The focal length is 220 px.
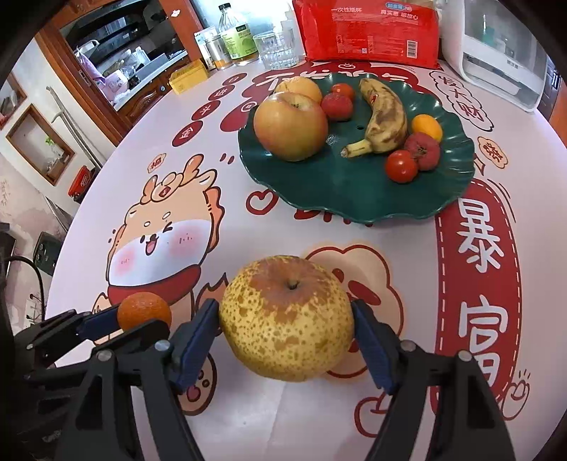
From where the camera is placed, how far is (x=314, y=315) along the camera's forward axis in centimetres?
8.3

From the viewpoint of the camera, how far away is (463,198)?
141 mm

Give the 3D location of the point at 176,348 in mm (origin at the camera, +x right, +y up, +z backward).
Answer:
(-44, -42, -72)

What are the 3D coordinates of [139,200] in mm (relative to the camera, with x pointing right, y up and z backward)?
(-197, 59, -242)

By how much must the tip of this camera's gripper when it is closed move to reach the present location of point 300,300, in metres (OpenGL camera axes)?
(0.005, 0.013, 0.042)

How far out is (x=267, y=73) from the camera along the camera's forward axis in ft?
1.10

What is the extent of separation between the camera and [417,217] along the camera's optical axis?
4.72 inches

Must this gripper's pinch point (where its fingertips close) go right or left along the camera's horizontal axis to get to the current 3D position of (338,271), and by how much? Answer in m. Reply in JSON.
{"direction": "right", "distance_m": 0.036}

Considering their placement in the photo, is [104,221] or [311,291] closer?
[311,291]

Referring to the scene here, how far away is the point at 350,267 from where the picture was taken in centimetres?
14.4

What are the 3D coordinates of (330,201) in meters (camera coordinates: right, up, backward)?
(0.032, 0.029, -0.146)

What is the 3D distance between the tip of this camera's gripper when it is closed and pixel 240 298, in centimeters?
4.3

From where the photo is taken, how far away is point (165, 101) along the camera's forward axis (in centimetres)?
43.1

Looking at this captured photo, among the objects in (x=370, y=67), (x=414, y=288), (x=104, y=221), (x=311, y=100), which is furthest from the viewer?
(x=370, y=67)

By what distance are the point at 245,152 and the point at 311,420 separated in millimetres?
218

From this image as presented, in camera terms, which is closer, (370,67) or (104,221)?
(104,221)

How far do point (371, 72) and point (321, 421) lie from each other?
1.518ft

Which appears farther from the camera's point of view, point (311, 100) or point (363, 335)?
point (311, 100)

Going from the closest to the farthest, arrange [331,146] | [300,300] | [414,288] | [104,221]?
[300,300] < [414,288] < [331,146] < [104,221]

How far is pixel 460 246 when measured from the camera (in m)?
0.13

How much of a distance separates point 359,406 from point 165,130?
0.47 meters

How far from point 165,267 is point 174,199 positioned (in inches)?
3.26

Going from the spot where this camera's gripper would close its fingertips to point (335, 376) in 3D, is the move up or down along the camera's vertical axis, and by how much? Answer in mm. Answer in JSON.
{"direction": "down", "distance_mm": 47}

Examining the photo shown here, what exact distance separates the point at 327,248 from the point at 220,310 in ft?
0.28

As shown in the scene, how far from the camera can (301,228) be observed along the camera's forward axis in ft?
0.54

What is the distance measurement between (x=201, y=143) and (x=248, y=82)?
0.630 ft

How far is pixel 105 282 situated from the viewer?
0.652ft
